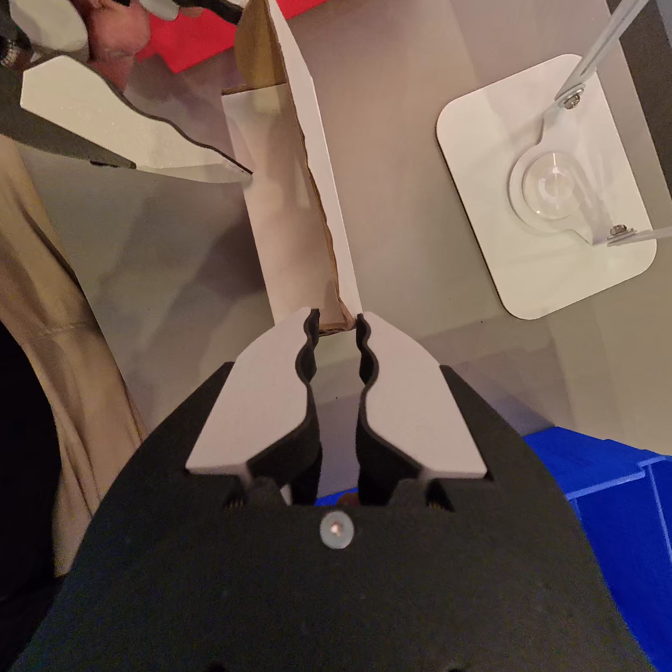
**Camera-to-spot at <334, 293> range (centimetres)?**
17.1

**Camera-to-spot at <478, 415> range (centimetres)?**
7.6

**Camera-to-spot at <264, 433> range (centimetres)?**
7.0

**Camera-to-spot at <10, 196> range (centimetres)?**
27.0

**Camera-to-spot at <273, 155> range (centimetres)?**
16.8

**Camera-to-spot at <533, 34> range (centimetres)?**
27.5

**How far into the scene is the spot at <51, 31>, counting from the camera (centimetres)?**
12.5

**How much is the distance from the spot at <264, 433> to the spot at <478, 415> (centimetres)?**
5.6

